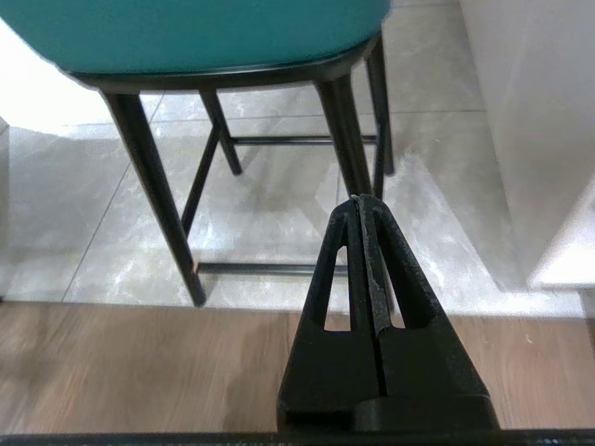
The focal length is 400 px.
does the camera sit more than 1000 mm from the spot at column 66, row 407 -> No
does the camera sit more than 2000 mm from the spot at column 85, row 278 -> No
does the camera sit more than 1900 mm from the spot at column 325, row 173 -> No
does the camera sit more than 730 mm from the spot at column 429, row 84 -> Yes
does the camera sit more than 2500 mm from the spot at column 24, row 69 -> No
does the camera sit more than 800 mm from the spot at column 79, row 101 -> Yes
